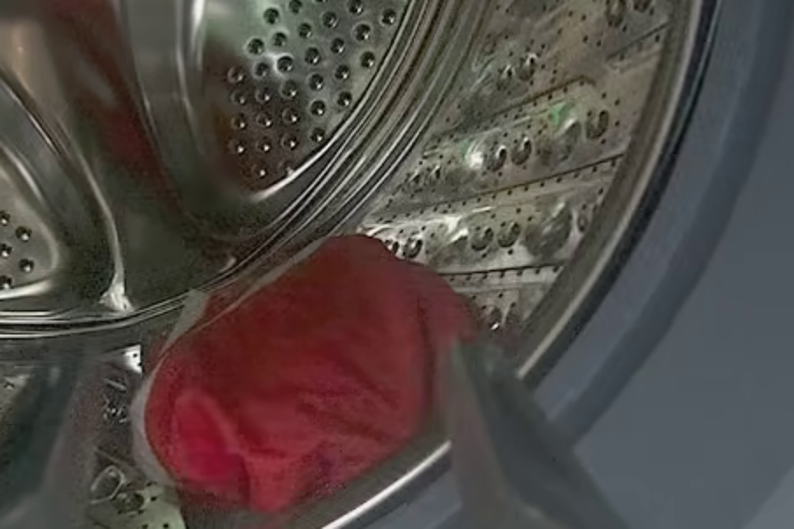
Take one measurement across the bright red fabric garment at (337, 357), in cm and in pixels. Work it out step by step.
Actual span ~ 16.1 cm
Edges: (160, 465), (452, 288)
Span in the image = sqrt((452 - 160)**2 + (465 - 288)**2) = 341 px
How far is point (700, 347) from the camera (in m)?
0.194
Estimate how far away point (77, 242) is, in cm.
53.4
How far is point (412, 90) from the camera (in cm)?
51.8
